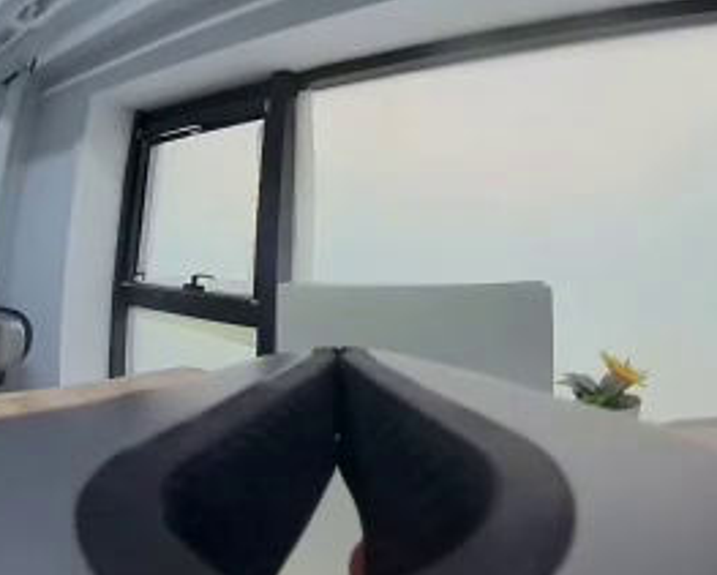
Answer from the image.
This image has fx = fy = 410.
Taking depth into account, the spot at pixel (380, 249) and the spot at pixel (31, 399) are 1.0 m apart.
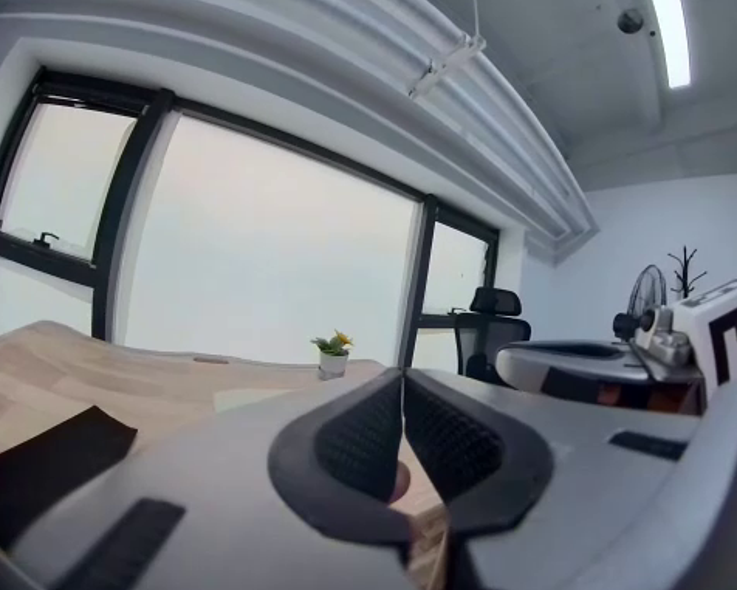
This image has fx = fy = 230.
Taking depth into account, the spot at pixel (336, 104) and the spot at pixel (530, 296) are 2.2 m apart.
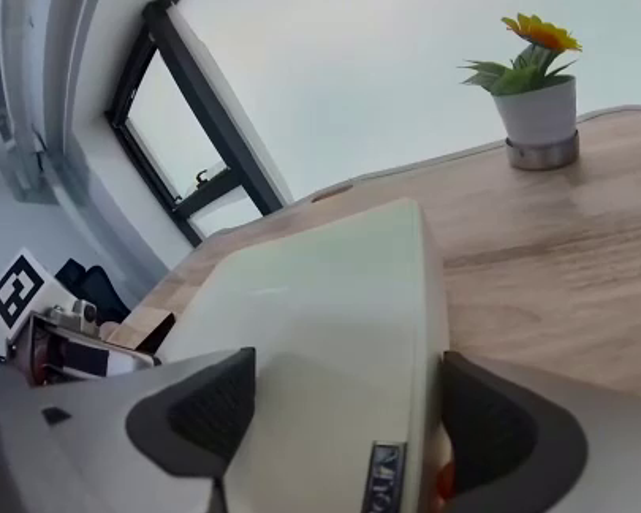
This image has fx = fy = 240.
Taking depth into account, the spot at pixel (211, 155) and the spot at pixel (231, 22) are 0.7 m apart.
